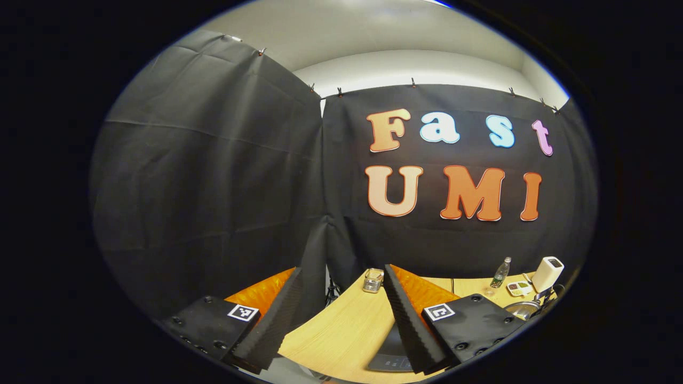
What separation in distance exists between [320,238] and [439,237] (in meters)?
0.69

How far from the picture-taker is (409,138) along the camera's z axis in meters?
0.83

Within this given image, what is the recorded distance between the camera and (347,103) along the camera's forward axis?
3.326 ft

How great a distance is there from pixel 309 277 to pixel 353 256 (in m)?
0.32

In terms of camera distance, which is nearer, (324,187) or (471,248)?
(471,248)

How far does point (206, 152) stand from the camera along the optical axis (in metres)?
0.41

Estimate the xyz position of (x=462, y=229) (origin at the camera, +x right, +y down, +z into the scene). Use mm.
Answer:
(606, 205, 679)

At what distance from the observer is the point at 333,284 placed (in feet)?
3.63

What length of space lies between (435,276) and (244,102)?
1320 millimetres

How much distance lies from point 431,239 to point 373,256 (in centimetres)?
35.8

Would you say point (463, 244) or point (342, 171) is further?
point (342, 171)

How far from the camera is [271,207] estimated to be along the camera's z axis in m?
0.69

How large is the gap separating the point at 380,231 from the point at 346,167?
0.48m

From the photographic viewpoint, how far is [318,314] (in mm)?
458

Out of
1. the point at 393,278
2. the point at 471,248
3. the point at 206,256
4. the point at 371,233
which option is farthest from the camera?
the point at 371,233

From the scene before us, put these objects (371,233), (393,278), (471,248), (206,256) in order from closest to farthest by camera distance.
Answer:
(393,278), (206,256), (471,248), (371,233)

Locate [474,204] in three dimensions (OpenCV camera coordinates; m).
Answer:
(0.649, 0.059, 0.651)

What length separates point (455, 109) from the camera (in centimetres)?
68.9

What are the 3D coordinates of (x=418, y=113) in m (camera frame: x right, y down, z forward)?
(0.437, -0.515, 0.805)

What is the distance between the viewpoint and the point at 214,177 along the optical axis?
0.45 m

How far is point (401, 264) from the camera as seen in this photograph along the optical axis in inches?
33.25

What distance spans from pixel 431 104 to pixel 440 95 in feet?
0.34

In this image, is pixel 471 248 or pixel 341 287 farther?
pixel 341 287
